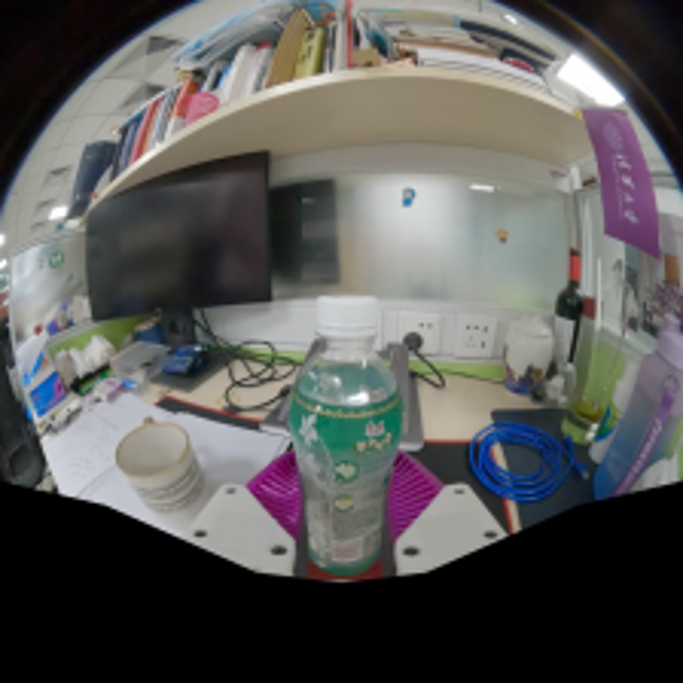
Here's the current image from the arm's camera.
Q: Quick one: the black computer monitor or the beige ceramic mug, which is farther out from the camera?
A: The black computer monitor.
